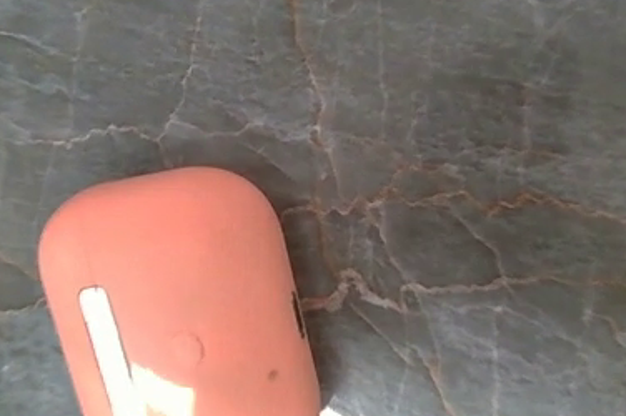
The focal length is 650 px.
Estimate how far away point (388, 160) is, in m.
0.121
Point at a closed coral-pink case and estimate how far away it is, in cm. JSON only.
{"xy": [180, 330], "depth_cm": 11.1}
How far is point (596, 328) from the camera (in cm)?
12.3
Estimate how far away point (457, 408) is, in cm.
13.0
